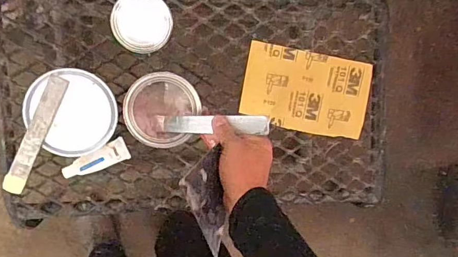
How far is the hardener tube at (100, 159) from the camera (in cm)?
67.6
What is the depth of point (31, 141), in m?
0.581
